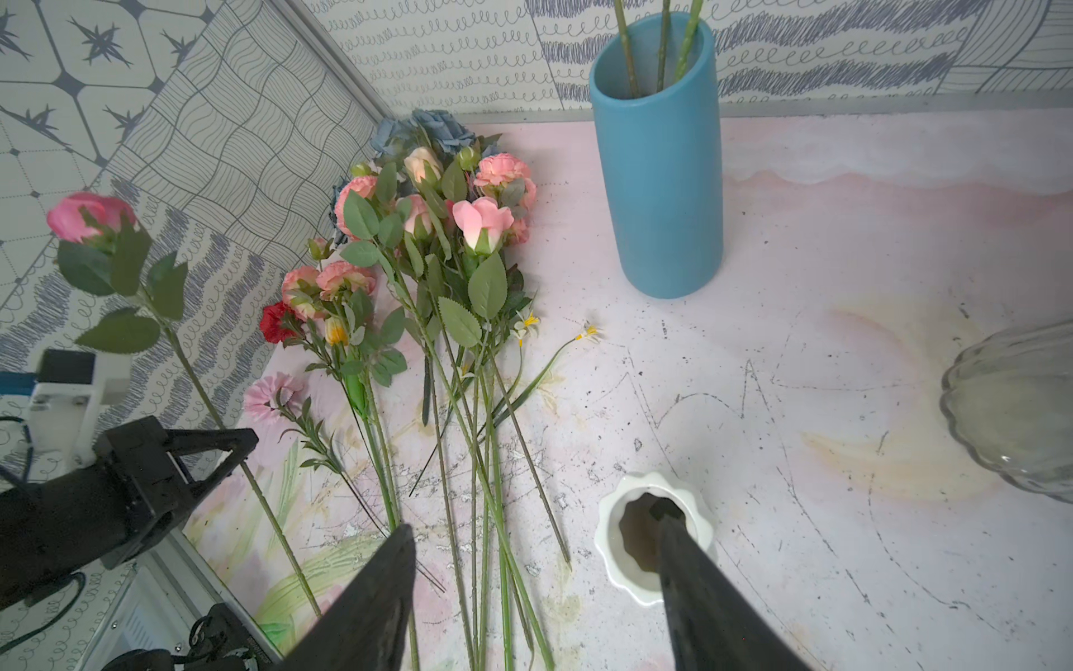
Suppose the pink flower near <482, 220> gets packed so it sits right over the blue vase near <657, 133>. In the photo, does the pink flower near <482, 220> move left or right? right
With one ping from a sonar on the camera, would it pick up the echo off the blue vase near <657, 133> after the one off the pink flower near <482, 220>? no
If you traced a finger across the picture starting from its right side, would it hit the pink flower near <482, 220> after the blue vase near <657, 133>? yes
If the camera may only move in a straight line, which of the small white vase near <627, 576> or the pink flower near <482, 220> is the longer trip to bump? the pink flower
